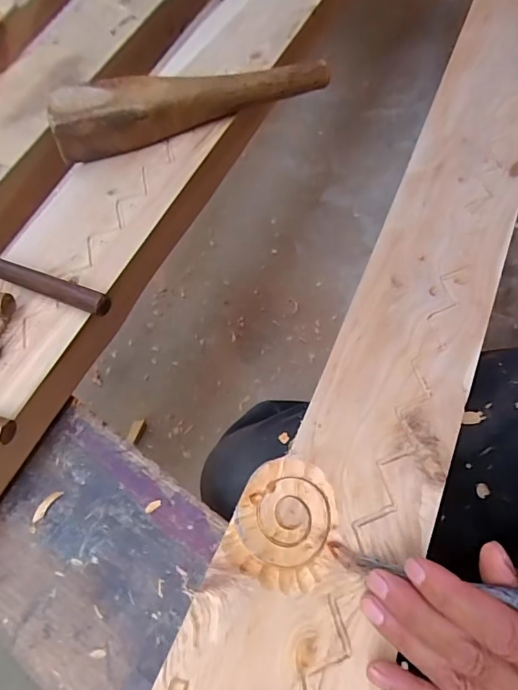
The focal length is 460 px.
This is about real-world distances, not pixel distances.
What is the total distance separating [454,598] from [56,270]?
36.2 centimetres

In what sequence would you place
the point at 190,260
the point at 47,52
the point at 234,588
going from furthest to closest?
the point at 190,260
the point at 47,52
the point at 234,588

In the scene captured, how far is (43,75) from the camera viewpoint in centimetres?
51.8

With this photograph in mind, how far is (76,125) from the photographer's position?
409 mm

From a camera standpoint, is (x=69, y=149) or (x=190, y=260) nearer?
(x=69, y=149)

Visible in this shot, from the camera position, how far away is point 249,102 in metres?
0.47

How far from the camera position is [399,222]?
0.41 meters

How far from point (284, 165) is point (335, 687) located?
130.5cm

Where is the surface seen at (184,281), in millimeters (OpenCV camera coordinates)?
(-181, -154, 1109)

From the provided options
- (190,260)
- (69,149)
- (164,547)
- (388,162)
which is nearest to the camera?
(164,547)

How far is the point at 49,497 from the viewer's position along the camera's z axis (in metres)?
0.35

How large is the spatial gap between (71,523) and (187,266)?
0.85m

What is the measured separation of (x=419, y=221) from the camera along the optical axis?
0.41 meters

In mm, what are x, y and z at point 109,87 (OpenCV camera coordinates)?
(-140, -241, 430)

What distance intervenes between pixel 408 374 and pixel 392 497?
92mm

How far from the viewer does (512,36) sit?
575 mm

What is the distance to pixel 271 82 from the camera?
456 millimetres

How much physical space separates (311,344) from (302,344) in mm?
22

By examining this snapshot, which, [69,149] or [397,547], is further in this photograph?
[69,149]

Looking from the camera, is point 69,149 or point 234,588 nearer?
point 234,588

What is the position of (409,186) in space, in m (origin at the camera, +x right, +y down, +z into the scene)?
(0.144, -0.151, 0.437)

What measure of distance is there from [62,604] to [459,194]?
0.47 meters

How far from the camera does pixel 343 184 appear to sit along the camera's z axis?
49.50 inches
